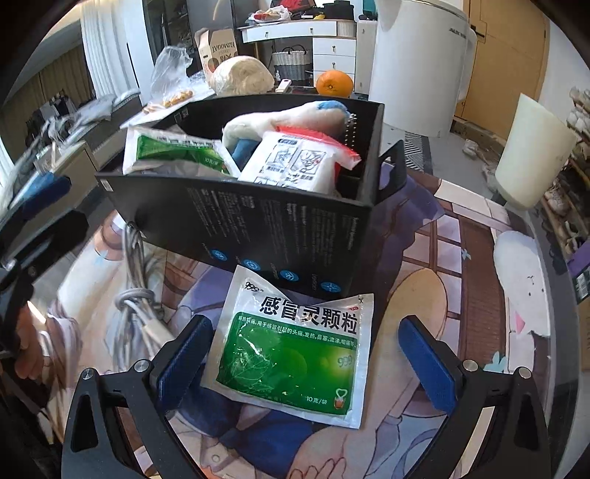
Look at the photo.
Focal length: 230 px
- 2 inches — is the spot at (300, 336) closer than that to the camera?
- nope
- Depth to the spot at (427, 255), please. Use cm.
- 14.1 centimetres
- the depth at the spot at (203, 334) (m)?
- 0.098 metres
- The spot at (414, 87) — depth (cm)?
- 21.4 centimetres
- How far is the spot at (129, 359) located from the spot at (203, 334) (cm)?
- 6.9 centimetres
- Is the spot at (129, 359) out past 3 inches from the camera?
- yep
